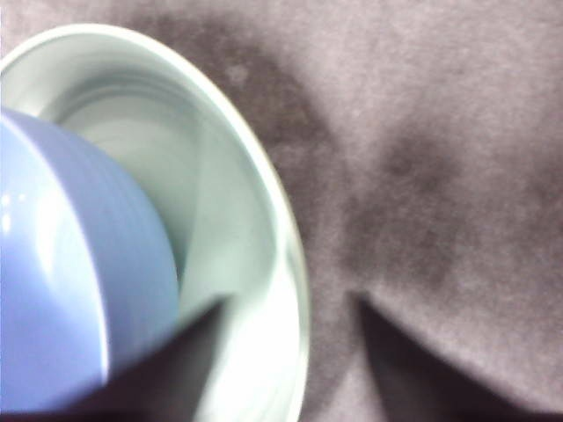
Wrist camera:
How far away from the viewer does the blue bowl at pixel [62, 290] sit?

~7.0 inches

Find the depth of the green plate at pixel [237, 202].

~6.0 inches

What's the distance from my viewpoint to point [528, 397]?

~4.6 inches

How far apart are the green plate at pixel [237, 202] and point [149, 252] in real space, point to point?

~1.5 inches

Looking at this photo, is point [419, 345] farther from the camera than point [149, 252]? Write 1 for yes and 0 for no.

0

